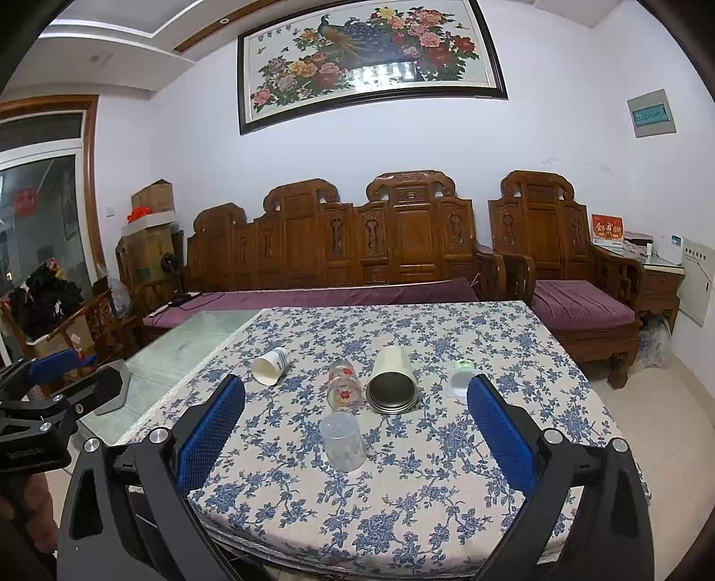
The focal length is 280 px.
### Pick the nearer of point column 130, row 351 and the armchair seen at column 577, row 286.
The armchair seen at column 577, row 286, by the look of it.

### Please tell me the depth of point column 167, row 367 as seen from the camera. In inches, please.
Roughly 27.1 inches from the viewpoint.

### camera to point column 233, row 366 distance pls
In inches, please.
It's about 26.5 inches away.

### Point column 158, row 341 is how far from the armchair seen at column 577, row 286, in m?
Somewhere around 2.005 metres.

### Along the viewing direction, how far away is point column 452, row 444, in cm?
Depth: 37.5 centimetres.

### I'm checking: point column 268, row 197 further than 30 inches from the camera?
Yes.

